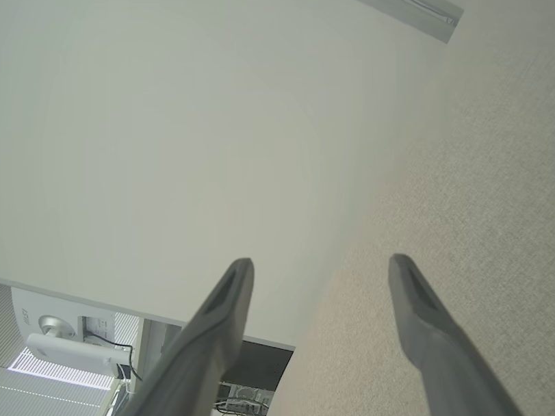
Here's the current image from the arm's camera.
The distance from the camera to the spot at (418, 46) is 0.69 meters.
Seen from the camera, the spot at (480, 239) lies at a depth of 0.22 meters.
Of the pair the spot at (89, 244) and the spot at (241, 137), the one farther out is the spot at (89, 244).
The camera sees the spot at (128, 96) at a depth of 0.78 meters.
